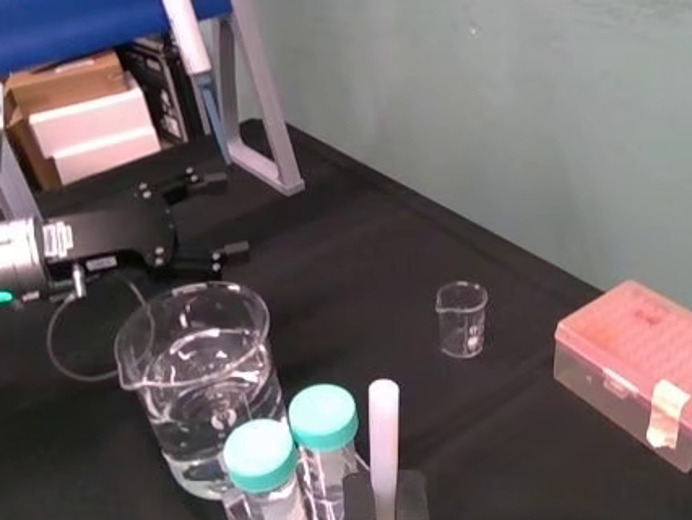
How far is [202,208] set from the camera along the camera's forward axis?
758 millimetres

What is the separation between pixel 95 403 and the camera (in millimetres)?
514

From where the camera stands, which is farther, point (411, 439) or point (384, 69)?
point (384, 69)

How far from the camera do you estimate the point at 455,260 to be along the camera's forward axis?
624 millimetres

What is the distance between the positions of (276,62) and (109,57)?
610 millimetres

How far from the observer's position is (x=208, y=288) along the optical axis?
1.405 ft

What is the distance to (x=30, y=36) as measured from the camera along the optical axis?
57.7cm

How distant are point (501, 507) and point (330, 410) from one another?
159 mm

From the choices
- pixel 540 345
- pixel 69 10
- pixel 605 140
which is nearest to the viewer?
pixel 540 345

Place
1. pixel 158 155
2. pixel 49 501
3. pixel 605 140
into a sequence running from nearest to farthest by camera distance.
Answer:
pixel 49 501 < pixel 605 140 < pixel 158 155

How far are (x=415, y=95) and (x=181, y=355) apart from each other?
2.654ft

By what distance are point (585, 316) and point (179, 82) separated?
1.526m

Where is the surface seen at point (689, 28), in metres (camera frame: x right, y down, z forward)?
(0.370, -0.250, 0.684)

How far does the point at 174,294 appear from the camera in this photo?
424mm

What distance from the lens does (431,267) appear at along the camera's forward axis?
0.620 meters

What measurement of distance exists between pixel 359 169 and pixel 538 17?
0.315 m

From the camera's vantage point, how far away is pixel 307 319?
577 millimetres

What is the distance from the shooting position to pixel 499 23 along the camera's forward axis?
89.4 cm

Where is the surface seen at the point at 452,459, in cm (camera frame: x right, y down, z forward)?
(7.3, 13.7, 43.9)

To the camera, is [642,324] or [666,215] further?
[666,215]

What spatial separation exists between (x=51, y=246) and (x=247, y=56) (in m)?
0.323

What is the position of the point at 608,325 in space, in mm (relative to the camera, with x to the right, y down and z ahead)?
(186, 47, 452)

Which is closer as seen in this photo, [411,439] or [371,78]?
[411,439]
